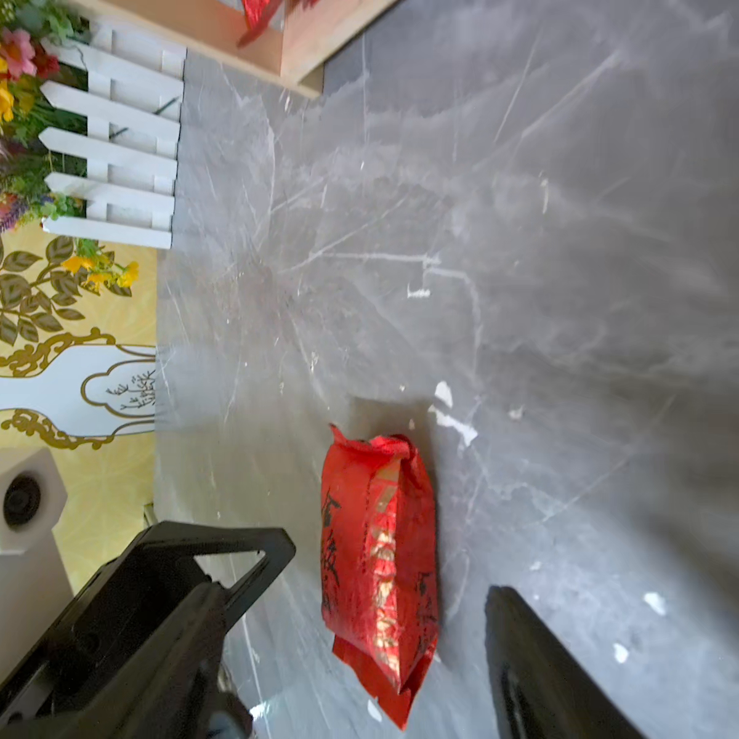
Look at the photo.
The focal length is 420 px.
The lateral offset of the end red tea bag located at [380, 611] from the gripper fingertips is 0.5 inches to the right.
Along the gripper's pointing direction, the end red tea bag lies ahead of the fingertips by 1.4 inches.
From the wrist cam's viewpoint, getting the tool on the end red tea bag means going down.
